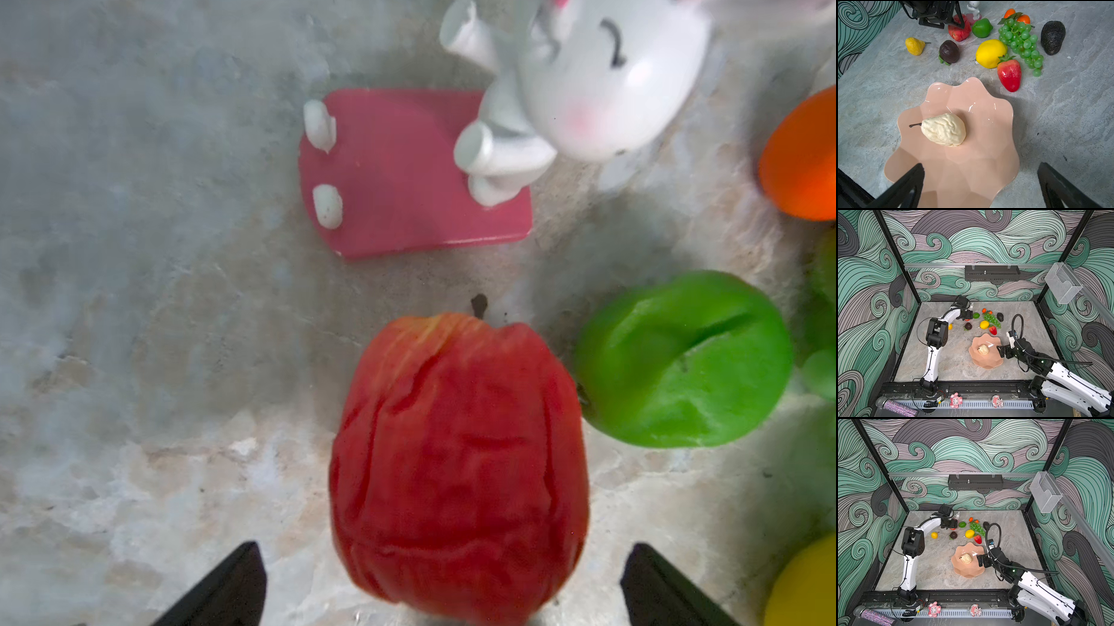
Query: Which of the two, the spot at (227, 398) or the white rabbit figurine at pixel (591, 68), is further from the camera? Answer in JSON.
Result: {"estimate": "spot at (227, 398)"}
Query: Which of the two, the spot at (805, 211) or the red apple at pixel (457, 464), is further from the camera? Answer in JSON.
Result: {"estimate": "spot at (805, 211)"}
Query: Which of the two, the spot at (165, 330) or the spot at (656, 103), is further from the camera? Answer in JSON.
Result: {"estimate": "spot at (165, 330)"}
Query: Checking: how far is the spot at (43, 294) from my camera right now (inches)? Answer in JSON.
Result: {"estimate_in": 5.4}
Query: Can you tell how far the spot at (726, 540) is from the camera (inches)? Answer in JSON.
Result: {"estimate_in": 5.9}
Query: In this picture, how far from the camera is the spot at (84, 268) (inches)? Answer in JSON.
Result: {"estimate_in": 5.4}
